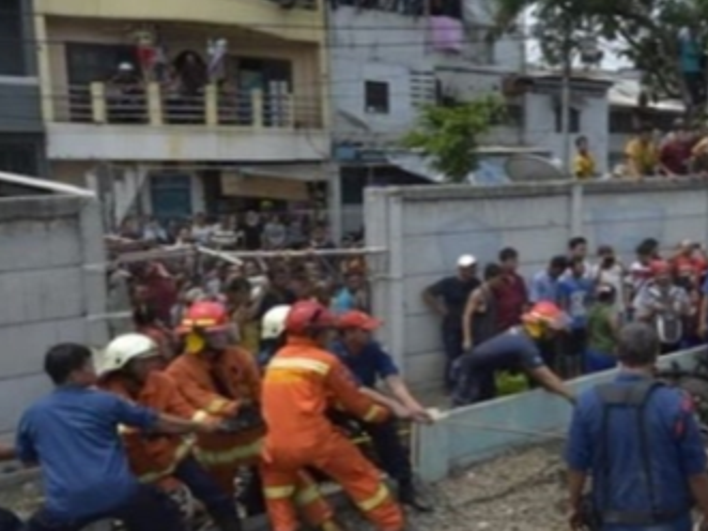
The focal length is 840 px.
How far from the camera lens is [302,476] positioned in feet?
18.3

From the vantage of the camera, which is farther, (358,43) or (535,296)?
(358,43)

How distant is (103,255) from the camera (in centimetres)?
738

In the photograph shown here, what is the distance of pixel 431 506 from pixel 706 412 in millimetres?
2153

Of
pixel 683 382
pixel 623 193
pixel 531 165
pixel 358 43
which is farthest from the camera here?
pixel 358 43

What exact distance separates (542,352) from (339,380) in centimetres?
332

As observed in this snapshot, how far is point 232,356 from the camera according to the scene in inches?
231

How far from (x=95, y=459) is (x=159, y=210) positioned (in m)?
15.4

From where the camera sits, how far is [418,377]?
898 centimetres

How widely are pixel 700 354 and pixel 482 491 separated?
3.02 metres

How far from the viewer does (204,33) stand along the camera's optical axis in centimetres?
2008

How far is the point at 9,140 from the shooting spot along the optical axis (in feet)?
59.7

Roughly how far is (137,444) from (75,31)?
15513 millimetres

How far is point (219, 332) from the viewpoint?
5.81 m

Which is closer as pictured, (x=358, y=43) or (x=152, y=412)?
(x=152, y=412)

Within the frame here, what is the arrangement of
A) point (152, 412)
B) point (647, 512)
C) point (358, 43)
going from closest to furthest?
point (647, 512)
point (152, 412)
point (358, 43)

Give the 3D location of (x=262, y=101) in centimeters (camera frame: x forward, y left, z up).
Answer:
(2013, 203, 384)

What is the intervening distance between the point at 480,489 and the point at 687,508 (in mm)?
2868

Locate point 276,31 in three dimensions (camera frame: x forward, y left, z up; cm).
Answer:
(2033, 172, 556)

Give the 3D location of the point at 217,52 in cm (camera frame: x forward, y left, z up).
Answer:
(1946, 295, 478)

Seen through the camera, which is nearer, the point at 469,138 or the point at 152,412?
the point at 152,412

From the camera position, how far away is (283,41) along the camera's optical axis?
20841 mm

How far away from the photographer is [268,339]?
21.4ft
